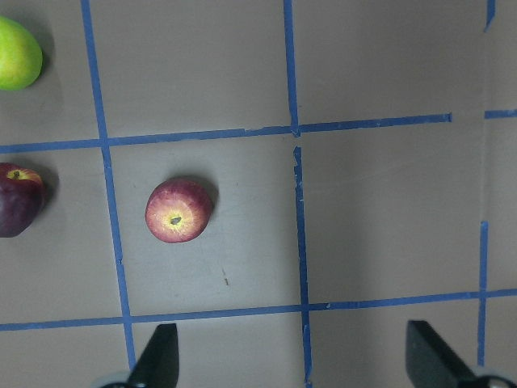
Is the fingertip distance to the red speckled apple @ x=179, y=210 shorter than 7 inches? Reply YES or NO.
NO
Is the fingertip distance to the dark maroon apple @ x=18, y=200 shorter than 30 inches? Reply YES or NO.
YES
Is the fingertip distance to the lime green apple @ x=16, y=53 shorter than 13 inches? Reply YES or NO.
NO
